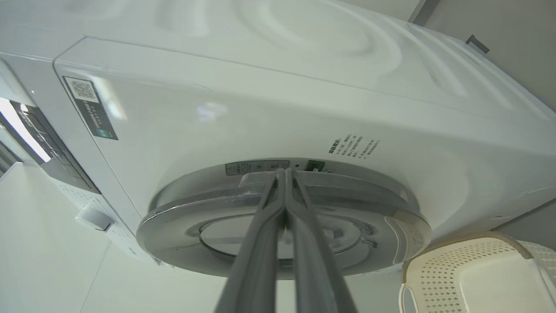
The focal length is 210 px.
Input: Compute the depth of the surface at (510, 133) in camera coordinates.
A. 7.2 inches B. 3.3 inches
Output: A
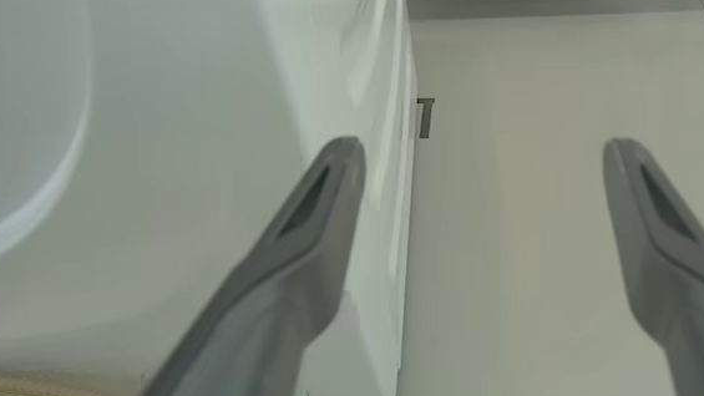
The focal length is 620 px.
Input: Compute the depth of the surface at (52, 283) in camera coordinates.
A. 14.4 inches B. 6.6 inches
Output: A
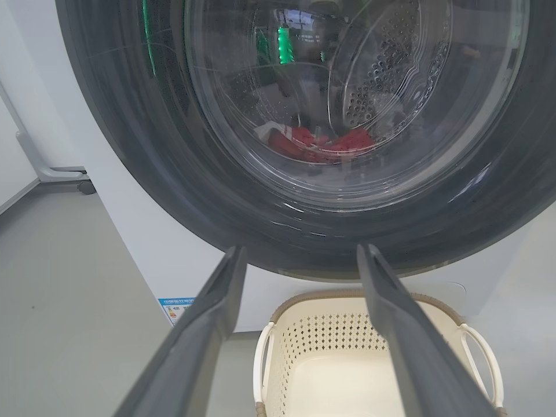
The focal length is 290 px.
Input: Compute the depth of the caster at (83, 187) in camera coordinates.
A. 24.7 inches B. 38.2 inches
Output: B
